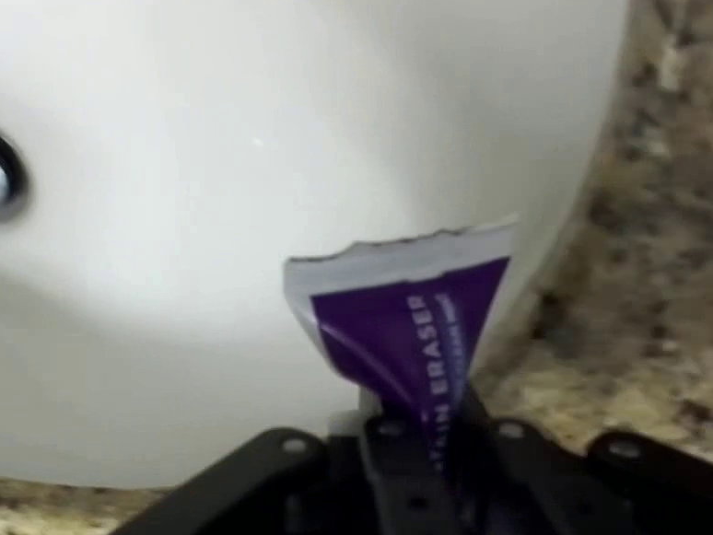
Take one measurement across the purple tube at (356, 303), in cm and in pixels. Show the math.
Physical span ~ 3.9 cm
Opposite edges: (284, 279), (475, 343)
Span in pixels = sqrt((475 - 284)**2 + (343 - 279)**2) = 201 px
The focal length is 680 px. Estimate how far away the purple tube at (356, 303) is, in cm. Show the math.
Depth = focal length * physical span / span in pixels = 680 * 3.9 / 201 = 13.2 cm
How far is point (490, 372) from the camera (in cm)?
17.7
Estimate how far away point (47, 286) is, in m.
0.327
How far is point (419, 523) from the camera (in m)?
0.093
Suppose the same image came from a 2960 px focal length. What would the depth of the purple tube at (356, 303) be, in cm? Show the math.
Depth = focal length * physical span / span in pixels = 2960 * 3.9 / 201 = 57.4 cm
